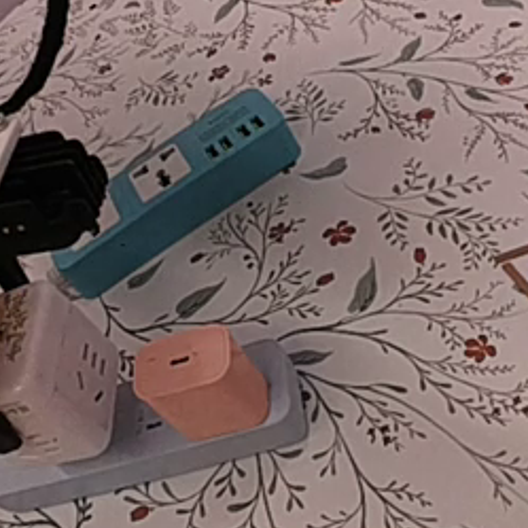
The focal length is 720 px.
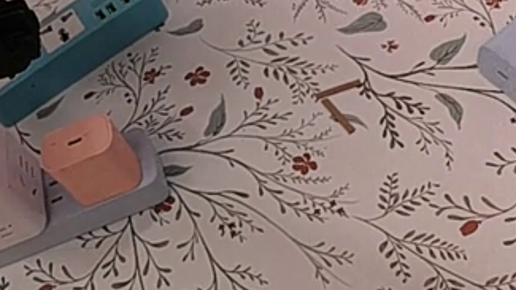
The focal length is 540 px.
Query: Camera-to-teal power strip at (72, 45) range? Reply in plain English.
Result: Approximately 389 mm.
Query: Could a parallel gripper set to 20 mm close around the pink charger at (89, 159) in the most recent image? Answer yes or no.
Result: No.
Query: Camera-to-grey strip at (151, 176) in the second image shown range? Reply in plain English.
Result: 304 mm, roughly.
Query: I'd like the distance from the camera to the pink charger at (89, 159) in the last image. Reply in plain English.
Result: 273 mm.
